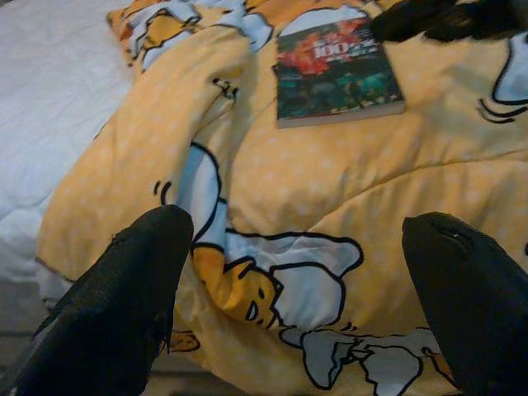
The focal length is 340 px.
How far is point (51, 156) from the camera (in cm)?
46.7
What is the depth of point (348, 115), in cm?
37.1
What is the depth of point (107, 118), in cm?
49.4
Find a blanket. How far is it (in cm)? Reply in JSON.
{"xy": [298, 303], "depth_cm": 38.1}
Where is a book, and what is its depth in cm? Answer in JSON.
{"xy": [336, 77], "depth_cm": 41.5}
